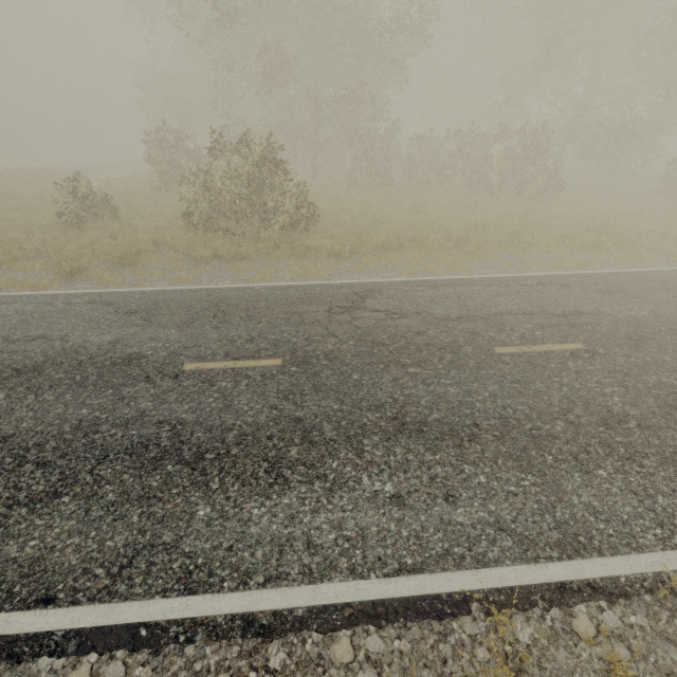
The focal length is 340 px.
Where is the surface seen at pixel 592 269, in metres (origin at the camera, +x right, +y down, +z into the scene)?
(7.78, -2.12, 10.35)

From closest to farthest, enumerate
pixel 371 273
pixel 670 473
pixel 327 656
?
pixel 327 656, pixel 670 473, pixel 371 273

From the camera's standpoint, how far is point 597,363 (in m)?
6.19

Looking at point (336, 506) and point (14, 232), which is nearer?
point (336, 506)

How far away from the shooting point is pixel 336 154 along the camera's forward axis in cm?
2345

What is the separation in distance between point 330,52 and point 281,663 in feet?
79.7

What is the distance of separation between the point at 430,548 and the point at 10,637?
4125 millimetres

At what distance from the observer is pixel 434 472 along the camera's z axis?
14.5ft

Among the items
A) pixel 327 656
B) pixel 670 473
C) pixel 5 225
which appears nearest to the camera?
pixel 327 656

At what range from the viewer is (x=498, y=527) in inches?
153

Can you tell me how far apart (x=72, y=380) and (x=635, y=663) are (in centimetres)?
813

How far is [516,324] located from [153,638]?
25.0 ft

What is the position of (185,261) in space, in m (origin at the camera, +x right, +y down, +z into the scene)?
(-5.01, -2.51, 11.09)

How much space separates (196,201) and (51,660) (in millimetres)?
12494

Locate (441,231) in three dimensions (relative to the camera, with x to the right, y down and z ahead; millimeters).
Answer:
(3875, -4034, 12719)

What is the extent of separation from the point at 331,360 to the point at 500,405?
115 inches

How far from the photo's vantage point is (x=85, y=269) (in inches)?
412

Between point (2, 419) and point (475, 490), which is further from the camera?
point (2, 419)

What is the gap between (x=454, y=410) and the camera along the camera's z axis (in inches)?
207

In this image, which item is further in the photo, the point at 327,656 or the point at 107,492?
the point at 107,492

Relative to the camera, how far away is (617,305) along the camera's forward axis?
8000mm

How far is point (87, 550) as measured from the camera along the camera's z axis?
3.70 meters

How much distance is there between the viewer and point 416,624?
329 centimetres
